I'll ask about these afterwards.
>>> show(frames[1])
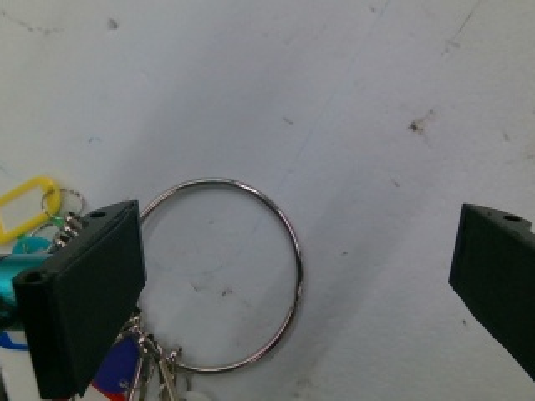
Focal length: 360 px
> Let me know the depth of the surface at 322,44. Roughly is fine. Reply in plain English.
It's about 17 cm away.
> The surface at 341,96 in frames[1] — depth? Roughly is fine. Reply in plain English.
17 cm.
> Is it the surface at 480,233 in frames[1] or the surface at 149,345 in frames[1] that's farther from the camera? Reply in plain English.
My answer is the surface at 149,345 in frames[1].
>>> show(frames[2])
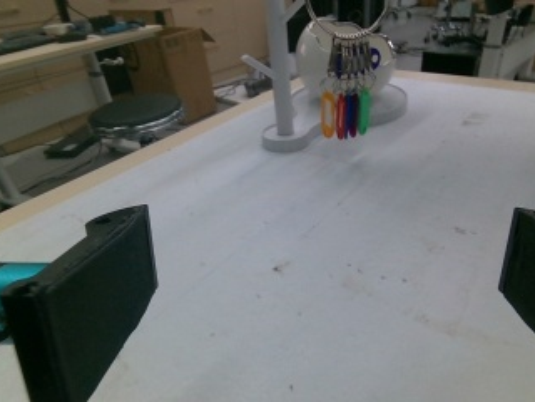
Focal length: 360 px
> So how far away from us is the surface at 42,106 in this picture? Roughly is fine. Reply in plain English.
About 177 cm.
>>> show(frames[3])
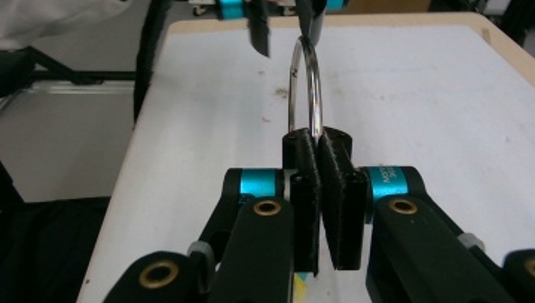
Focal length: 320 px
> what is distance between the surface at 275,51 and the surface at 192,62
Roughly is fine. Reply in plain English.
~12 cm
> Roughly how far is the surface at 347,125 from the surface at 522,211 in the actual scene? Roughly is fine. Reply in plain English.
Straight line: 18 cm.
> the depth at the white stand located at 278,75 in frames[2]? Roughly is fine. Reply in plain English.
The white stand located at 278,75 in frames[2] sits about 39 cm away.
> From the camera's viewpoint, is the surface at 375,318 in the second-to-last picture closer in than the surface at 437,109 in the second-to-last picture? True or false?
true
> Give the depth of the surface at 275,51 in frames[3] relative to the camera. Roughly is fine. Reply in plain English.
The depth is 48 cm.
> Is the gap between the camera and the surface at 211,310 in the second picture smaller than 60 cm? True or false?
true
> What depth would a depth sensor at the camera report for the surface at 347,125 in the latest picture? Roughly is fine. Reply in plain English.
Its depth is about 36 cm.
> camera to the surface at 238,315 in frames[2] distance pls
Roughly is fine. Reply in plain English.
I'd say 23 cm.
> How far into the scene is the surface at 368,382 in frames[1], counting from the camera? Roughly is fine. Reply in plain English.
The depth is 16 cm.
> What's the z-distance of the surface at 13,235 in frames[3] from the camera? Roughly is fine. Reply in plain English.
It's about 39 cm away.
